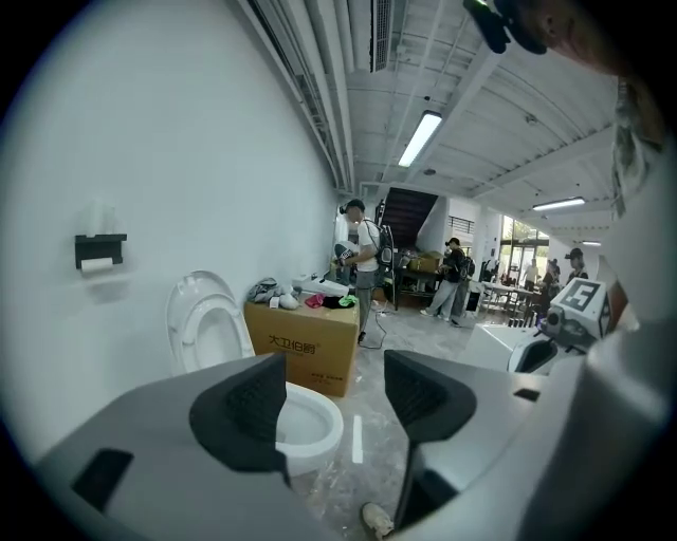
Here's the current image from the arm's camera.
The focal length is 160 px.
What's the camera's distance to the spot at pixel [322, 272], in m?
3.873
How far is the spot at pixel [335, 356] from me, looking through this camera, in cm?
103.2
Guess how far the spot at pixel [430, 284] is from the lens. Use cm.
383.1
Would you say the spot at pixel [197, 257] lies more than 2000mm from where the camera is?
No
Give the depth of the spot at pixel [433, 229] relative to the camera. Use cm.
421.1
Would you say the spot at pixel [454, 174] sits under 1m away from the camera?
No
